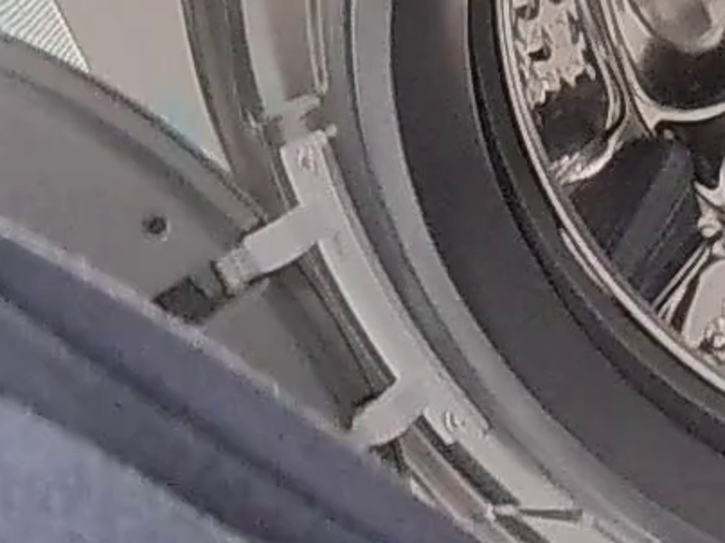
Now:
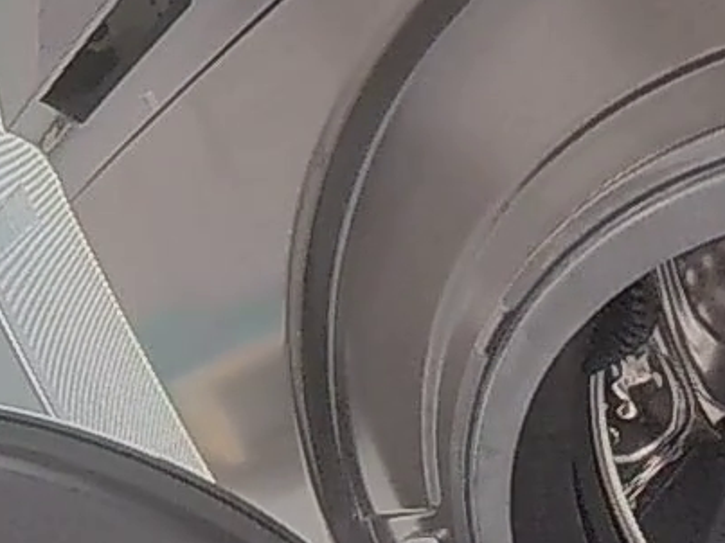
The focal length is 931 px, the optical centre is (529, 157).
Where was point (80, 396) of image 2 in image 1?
hidden
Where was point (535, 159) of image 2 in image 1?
out of view
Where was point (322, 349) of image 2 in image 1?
out of view
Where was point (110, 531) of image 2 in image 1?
out of view
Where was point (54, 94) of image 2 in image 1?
out of view
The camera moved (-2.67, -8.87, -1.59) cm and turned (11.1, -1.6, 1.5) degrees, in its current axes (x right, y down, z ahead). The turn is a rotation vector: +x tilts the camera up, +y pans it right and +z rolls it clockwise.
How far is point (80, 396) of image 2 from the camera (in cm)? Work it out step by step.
Match in image 1: hidden, so can't triangulate
Depth ≈ 237.4 cm
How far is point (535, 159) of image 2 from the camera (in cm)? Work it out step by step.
Match in image 1: out of view, so can't triangulate
Depth ≈ 25.5 cm
